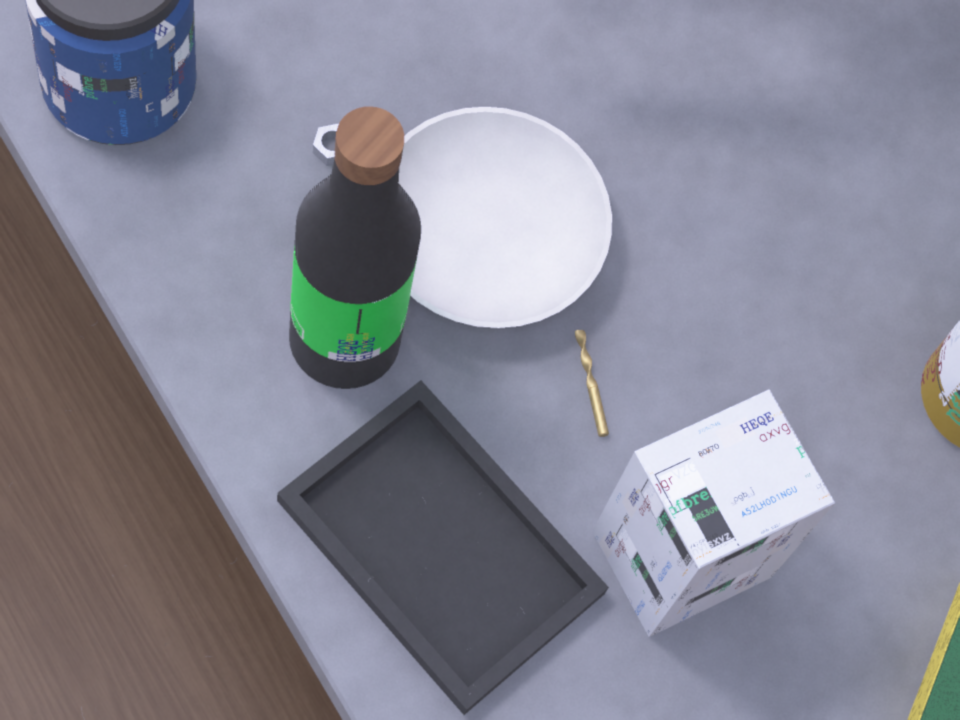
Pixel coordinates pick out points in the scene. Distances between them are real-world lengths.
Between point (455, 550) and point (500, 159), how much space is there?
22.5 cm

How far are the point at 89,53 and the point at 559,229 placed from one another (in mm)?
273

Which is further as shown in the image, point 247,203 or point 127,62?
point 247,203

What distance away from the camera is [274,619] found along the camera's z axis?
1878mm

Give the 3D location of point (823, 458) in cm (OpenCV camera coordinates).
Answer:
(18.5, 5.3, 114.2)

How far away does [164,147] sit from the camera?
1.168m

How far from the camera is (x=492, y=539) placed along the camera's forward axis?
1.102 m

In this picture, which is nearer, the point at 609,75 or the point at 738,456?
the point at 738,456

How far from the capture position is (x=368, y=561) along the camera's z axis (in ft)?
3.579

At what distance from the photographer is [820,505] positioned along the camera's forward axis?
3.257 feet

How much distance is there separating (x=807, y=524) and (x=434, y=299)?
0.244m

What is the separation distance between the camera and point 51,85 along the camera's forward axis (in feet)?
3.691

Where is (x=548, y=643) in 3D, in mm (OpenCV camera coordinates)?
(35, 145, 1088)

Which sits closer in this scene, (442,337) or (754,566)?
(754,566)

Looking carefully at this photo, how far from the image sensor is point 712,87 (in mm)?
1219

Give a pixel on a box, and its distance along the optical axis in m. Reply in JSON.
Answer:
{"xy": [710, 512], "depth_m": 0.986}

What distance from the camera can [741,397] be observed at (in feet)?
3.774

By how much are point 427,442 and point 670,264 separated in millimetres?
174

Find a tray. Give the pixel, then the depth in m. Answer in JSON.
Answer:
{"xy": [442, 546], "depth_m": 1.098}
